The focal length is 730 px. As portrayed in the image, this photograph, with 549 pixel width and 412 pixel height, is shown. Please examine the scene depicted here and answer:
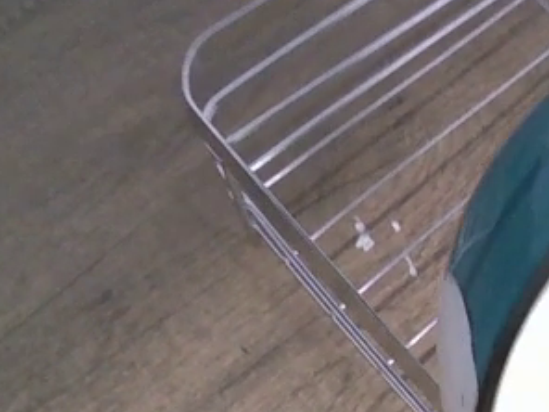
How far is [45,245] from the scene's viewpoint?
32.7cm

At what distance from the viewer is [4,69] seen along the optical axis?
360mm

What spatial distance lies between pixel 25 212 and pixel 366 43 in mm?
184

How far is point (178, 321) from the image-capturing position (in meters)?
0.32

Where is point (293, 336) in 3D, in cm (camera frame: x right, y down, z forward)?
(0.9, 5.7, 31.7)

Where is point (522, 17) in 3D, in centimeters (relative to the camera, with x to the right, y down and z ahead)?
(13.8, -10.6, 39.7)

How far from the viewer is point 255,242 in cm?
33.4

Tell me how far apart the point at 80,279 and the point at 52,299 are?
0.045 ft

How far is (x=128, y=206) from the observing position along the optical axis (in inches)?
13.25

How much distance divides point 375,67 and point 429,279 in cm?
11.6

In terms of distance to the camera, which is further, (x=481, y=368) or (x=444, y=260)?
(x=444, y=260)

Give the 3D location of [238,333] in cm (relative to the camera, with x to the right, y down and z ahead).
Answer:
(-1.5, 5.5, 31.6)

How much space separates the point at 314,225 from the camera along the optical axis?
339 mm

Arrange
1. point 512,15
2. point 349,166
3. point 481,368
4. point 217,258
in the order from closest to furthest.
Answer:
1. point 481,368
2. point 217,258
3. point 349,166
4. point 512,15

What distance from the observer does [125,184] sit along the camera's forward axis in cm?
34.1

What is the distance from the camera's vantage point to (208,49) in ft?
1.22

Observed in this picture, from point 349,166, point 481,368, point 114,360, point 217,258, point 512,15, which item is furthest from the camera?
point 512,15

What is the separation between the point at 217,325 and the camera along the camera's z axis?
31.7 centimetres

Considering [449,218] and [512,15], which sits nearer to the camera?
[449,218]

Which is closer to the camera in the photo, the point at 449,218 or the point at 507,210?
the point at 507,210

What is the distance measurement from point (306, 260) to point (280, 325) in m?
0.03

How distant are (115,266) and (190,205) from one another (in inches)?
1.67

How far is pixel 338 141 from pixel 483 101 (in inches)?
3.23
